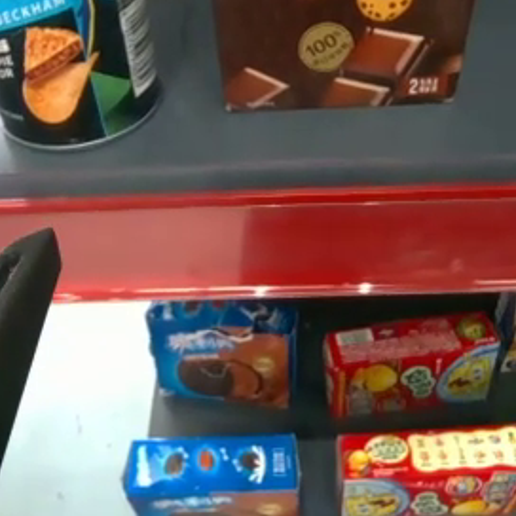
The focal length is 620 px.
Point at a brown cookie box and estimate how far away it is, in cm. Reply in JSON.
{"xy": [329, 44], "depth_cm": 21.1}
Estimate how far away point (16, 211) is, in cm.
21.7
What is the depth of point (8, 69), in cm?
20.7
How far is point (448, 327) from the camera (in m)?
0.536
